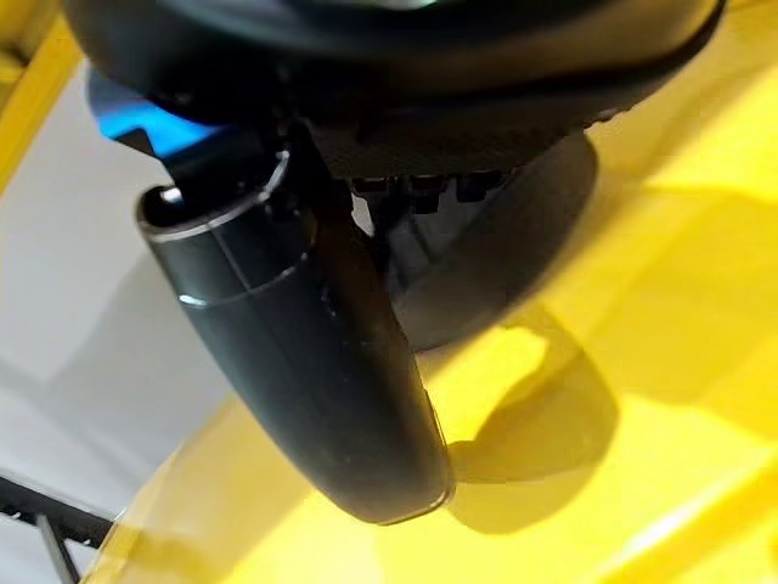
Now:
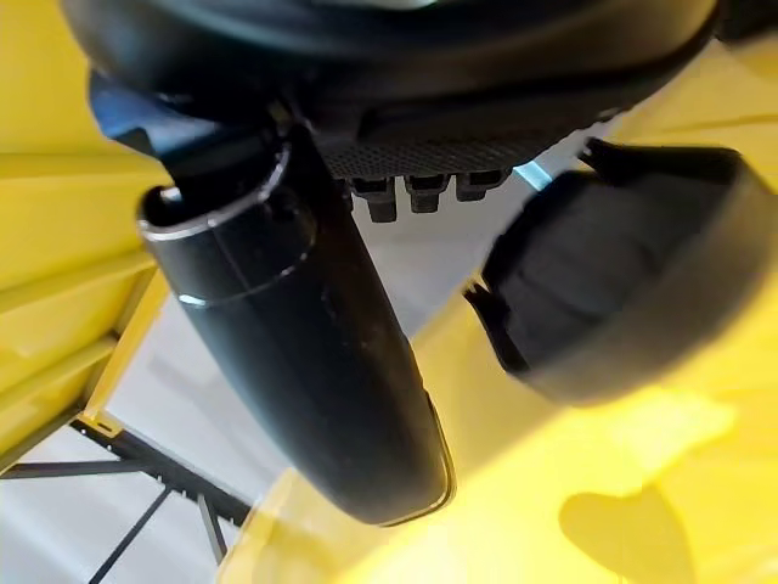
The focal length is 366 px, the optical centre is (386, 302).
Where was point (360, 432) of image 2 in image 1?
on the gripper
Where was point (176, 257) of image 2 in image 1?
on the gripper
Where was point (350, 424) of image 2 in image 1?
on the gripper
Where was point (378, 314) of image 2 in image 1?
on the gripper
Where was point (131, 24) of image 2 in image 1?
on the gripper
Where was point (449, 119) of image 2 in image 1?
on the gripper
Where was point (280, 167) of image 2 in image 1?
on the gripper
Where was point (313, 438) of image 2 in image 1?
on the gripper
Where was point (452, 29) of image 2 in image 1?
on the gripper
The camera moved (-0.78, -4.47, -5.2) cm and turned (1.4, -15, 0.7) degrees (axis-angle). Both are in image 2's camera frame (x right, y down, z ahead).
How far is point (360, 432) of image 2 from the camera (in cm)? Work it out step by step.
In image 1: it moves with the camera, so can't triangulate
Estimated depth: about 7.0 cm
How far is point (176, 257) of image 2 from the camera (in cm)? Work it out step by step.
In image 1: it moves with the camera, so can't triangulate
Estimated depth: about 5.3 cm
